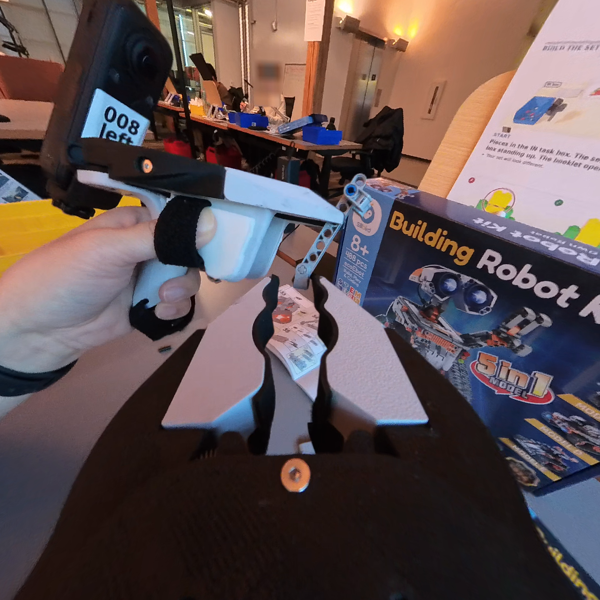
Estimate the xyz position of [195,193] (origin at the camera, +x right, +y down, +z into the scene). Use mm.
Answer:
(-53, -54, 127)

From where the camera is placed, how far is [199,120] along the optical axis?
2909mm

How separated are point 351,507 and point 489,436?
0.040m

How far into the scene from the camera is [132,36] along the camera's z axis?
143 millimetres

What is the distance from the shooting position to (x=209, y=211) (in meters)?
0.136

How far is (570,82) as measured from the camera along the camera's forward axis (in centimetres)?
24.6

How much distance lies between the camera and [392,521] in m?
0.044

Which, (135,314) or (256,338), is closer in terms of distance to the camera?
(256,338)

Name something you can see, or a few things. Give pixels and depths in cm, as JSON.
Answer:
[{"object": "open instruction booklet", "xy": [298, 341], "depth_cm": 36.6}, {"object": "dark blue kit box", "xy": [471, 308], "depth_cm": 24.1}]

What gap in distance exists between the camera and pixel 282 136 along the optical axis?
7.419 feet

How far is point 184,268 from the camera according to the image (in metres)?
0.171

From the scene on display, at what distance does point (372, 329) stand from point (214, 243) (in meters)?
0.098

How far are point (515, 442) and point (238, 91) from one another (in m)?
4.675

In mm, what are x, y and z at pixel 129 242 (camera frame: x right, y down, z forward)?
(-87, -29, 128)

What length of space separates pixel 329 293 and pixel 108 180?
5.16 inches

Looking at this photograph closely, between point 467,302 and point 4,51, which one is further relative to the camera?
point 4,51

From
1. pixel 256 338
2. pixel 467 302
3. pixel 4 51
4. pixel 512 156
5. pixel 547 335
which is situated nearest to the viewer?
pixel 256 338

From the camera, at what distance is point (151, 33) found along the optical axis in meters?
0.150
